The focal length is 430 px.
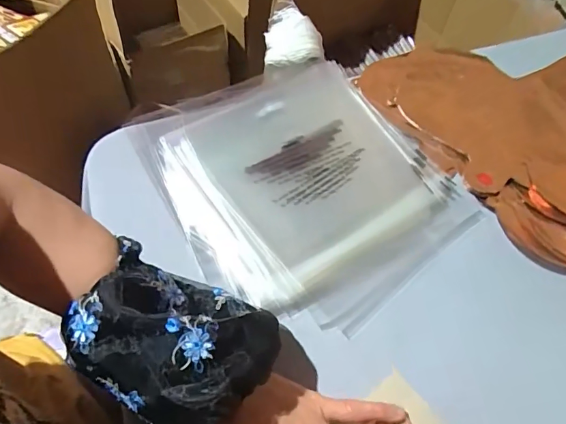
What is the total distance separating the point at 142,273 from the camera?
0.317 metres

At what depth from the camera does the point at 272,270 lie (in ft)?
1.288

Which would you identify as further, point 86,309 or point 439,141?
point 439,141

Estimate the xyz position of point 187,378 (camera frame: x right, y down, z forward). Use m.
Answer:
(-0.061, 0.107, 0.277)

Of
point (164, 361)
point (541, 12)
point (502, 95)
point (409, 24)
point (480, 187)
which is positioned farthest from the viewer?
point (409, 24)

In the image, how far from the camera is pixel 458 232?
0.434 m

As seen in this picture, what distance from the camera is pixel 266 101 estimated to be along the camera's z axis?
0.479 metres

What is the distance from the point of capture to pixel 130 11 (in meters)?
1.319

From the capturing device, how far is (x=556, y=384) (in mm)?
375

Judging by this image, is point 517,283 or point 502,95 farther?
point 502,95

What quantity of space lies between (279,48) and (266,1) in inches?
16.62

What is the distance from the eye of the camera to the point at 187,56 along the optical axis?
3.624 feet

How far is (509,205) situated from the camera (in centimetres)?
44.6

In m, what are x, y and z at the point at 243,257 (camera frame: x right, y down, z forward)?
(-0.036, 0.042, 0.399)

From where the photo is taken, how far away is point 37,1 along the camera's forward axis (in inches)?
42.27

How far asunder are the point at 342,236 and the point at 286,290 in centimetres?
8.0

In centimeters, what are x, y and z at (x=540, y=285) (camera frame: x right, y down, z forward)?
(24.5, 7.0, 41.2)

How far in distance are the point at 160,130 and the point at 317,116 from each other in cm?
17.3

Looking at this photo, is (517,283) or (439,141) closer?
(517,283)

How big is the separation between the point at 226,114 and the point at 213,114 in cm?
1.6

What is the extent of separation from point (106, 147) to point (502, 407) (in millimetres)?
458

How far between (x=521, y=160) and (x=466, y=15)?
2.192ft

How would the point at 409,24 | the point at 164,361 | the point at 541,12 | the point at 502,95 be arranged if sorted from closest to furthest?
the point at 164,361 < the point at 502,95 < the point at 541,12 < the point at 409,24
